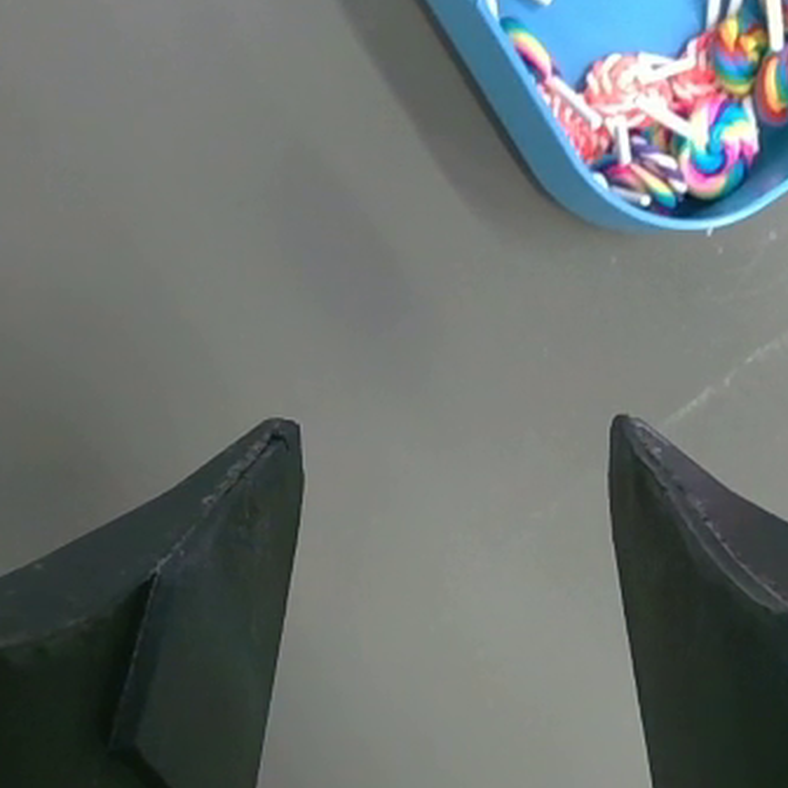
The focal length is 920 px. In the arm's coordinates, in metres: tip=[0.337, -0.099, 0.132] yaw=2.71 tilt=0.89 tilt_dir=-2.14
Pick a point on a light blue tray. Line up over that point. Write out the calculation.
Light blue tray: at (603, 12)
Where the gripper would land: (389, 396)
Offset right in the picture ≈ 0.062 m
Offset up in the picture ≈ 0.111 m
Picture right, in the arm's axes = (cos(yaw), sin(yaw)) = (cos(2.71), sin(2.71)) = (-0.908, 0.418)
Picture up, in the arm's axes = (-sin(yaw), cos(yaw)) = (-0.418, -0.908)
Move = offset right · picture right + offset up · picture up = 0.062 · (-0.908, 0.418) + 0.111 · (-0.418, -0.908) = (-0.103, -0.075) m
Goal = tip + move = (0.337, -0.099) + (-0.103, -0.075) = (0.234, -0.174) m
Length of the move = √((-0.103)² + (-0.075)²) = 0.127 m
Lined up already (within 0.02 m)? 0.127 ≥ 0.02, so no
